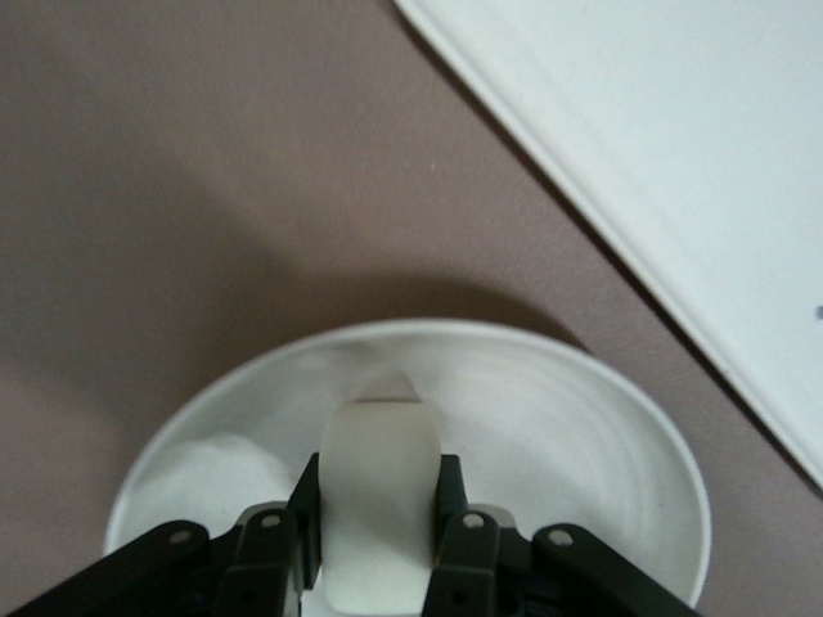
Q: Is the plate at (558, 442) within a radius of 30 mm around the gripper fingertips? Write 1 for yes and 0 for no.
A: 0
